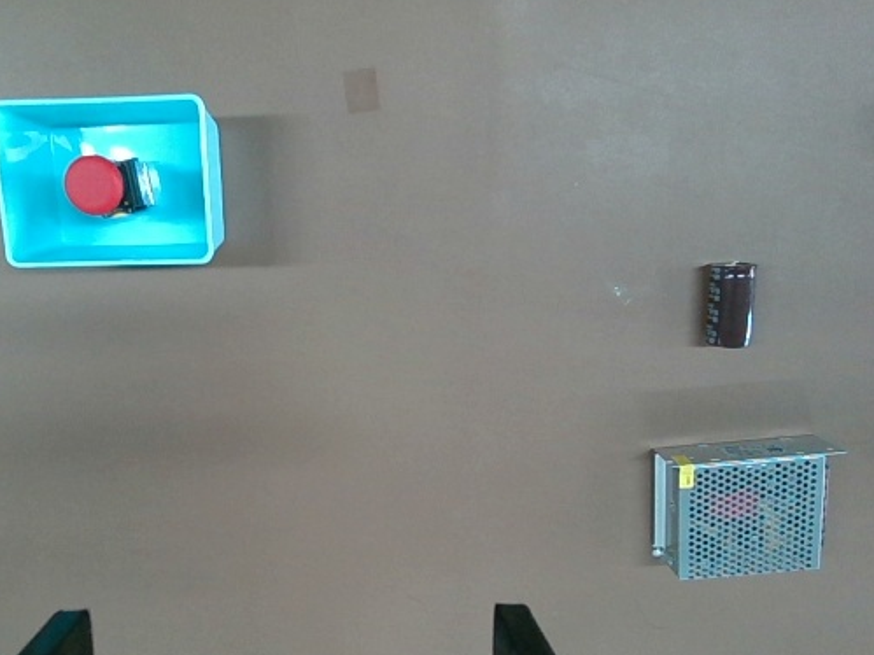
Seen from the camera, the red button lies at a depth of 438 millimeters.
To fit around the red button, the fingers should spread 37 millimeters.
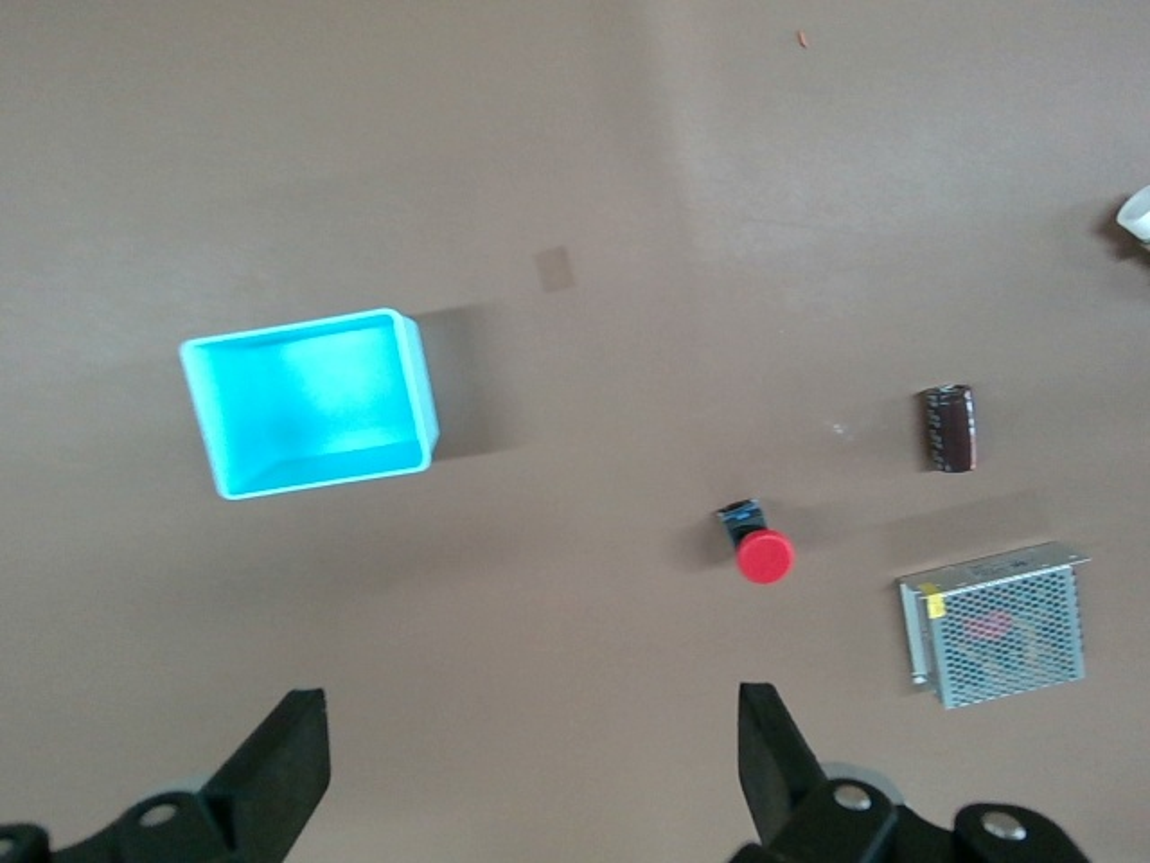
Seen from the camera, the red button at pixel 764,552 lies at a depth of 475 millimeters.
